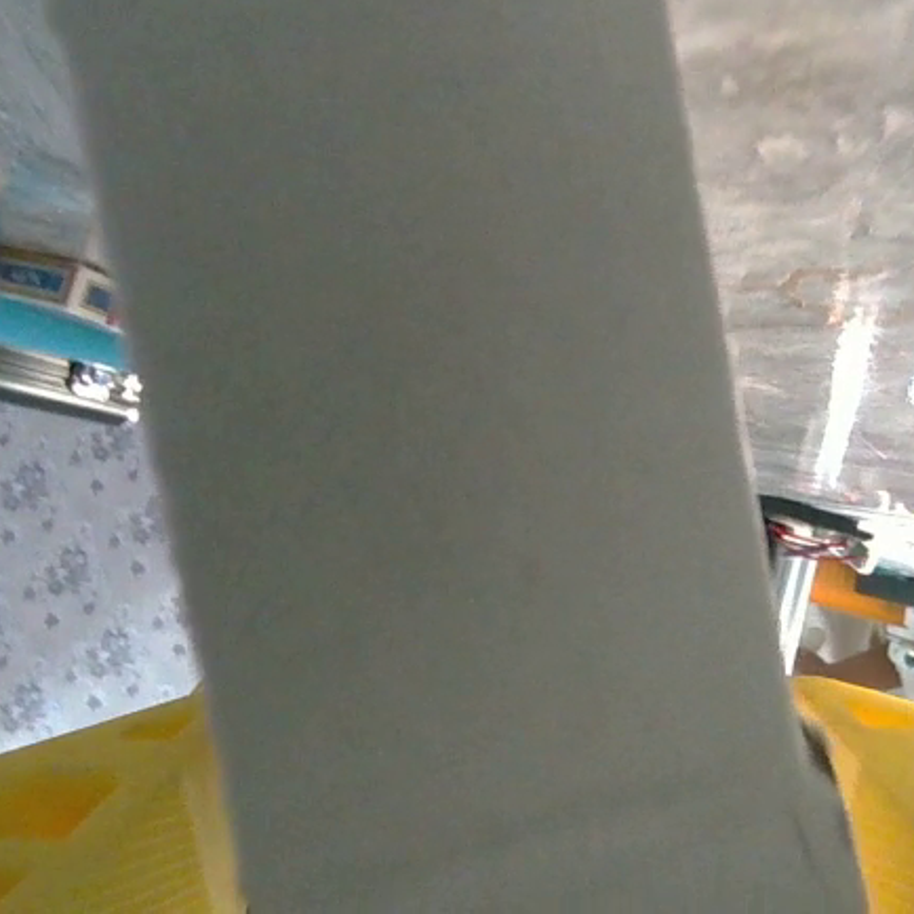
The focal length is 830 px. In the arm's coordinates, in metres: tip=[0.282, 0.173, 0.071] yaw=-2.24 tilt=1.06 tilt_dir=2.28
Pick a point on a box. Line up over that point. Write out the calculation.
Box: pixel (443, 432)
Where the gripper would land: (677, 216)
Offset right in the image ~ -0.014 m
Offset up in the image ~ 0.041 m (measured in the arm's xy plane; from this camera angle, the point appears below the landing spot)
Image right, in the arm's axes = (cos(yaw), sin(yaw)) = (cos(-2.24), sin(-2.24)) = (-0.620, -0.784)
Image up, in the arm's axes = (-sin(yaw), cos(yaw)) = (0.784, -0.620)
Move = offset right * image right + offset up * image up = -0.014 * (-0.620, -0.784) + 0.041 * (0.784, -0.620) = (0.041, -0.014) m
Goal = tip + move = (0.282, 0.173) + (0.041, -0.014) = (0.323, 0.159) m
Distance to move = sqrt(0.041**2 + (-0.014)**2) = 0.043 m
Lined up before the move (within 0.02 m)? 0.043 >= 0.02, so no
